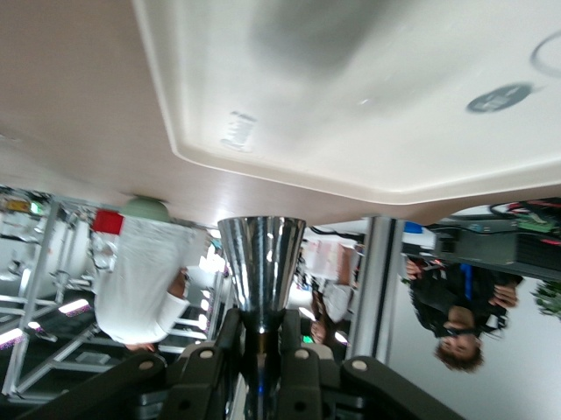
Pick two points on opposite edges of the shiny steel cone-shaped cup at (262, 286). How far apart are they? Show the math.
Actual size ≈ 4.7 cm
Edge pixels: (262, 216), (262, 332)
Size in pixels = 332 - 216 = 116 px
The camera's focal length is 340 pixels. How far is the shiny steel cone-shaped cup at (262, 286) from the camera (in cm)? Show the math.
Depth = focal length · actual size / size in pixels = 340 · 4.7 / 116 = 13.8 cm
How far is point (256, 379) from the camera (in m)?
0.134
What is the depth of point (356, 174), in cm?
29.9
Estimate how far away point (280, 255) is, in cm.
13.9
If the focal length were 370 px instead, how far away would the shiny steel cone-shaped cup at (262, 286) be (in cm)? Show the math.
Depth = focal length · actual size / size in pixels = 370 · 4.7 / 116 = 15.0 cm
